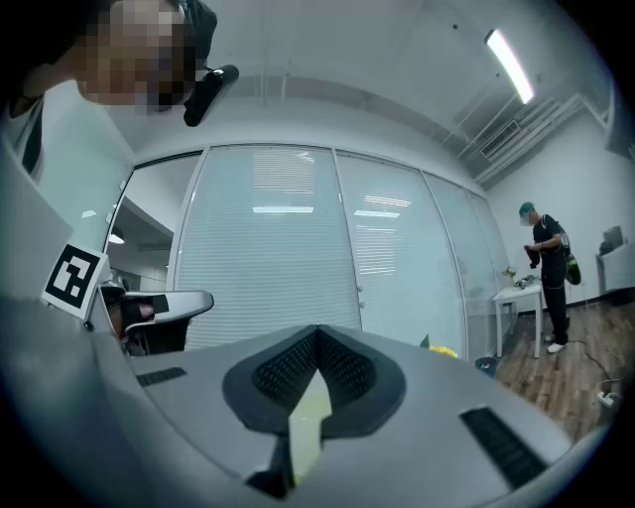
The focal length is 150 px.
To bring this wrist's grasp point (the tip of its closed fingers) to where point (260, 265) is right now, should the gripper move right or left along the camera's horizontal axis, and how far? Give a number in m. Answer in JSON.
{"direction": "left", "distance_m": 0.308}

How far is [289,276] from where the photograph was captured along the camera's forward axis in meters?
0.796

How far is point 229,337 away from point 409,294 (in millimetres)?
1100

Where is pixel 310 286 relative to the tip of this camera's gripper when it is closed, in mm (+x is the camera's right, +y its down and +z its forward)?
(-38, 134, 697)

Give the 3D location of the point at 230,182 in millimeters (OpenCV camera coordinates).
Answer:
(-600, -481, 884)

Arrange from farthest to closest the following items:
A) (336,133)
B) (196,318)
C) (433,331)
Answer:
(336,133) → (433,331) → (196,318)

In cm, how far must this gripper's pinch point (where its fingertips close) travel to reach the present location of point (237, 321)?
76.1

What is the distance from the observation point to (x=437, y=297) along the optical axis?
922mm

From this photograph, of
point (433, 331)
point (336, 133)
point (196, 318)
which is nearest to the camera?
point (196, 318)

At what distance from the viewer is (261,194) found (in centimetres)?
89.8

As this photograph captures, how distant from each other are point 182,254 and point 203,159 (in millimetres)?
761

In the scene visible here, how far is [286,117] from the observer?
117.9cm

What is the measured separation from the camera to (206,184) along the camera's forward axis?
0.849 m

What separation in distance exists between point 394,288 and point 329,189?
801mm

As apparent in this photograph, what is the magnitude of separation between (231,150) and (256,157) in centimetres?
24.4

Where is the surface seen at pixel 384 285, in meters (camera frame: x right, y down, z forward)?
(0.411, 0.206, 0.874)

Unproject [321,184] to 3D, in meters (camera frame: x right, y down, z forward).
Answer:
(0.026, -0.487, 1.012)

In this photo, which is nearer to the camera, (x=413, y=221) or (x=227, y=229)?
(x=227, y=229)

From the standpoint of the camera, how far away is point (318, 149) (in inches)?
44.06

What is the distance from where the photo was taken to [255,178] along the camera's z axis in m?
0.927

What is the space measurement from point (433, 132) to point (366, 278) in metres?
2.578

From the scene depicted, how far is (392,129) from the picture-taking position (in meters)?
1.473

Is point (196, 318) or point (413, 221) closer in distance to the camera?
point (196, 318)

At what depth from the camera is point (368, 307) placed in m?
0.815

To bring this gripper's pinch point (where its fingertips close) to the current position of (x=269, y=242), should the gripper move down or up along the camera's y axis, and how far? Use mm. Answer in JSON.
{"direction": "up", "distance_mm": 108}

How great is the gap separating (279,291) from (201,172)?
1.041 meters
